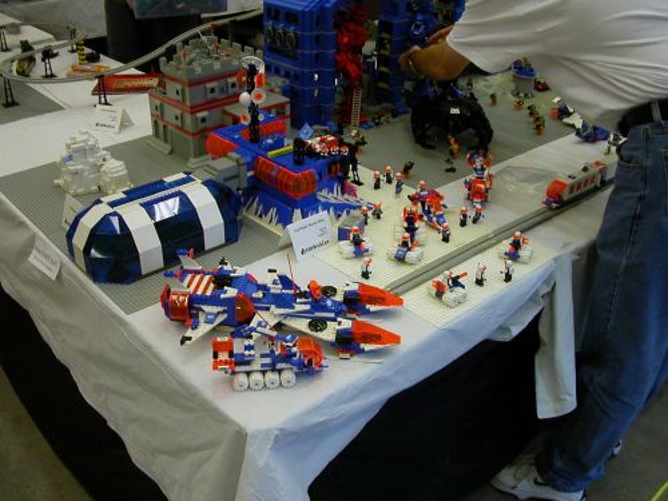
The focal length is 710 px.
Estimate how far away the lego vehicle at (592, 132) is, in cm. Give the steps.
Endpoints: (575, 129), (609, 137)
True span ≈ 10.0 cm
Span in pixels = √((609 − 575)² + (137 − 129)²) = 35 px
Depth = focal length × true span ÷ span in pixels = 710 × 10.0 ÷ 35 = 202.9 cm
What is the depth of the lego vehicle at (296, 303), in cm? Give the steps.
Endpoints: (165, 287), (399, 307)
True span ≈ 39.8 cm
Span in pixels = √((399 − 165)² + (307 − 287)²) = 235 px
Depth = focal length × true span ÷ span in pixels = 710 × 39.8 ÷ 235 = 120.2 cm
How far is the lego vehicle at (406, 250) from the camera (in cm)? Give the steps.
Endpoints: (397, 244), (420, 261)
True span ≈ 5.8 cm
Span in pixels = √((420 − 397)² + (261 − 244)²) = 29 px
Depth = focal length × true span ÷ span in pixels = 710 × 5.8 ÷ 29 = 142.0 cm
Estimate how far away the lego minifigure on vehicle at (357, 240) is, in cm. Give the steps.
Endpoints: (338, 249), (371, 249)
True span ≈ 6.7 cm
Span in pixels = 371 − 338 = 33 px
Depth = focal length × true span ÷ span in pixels = 710 × 6.7 ÷ 33 = 144.2 cm
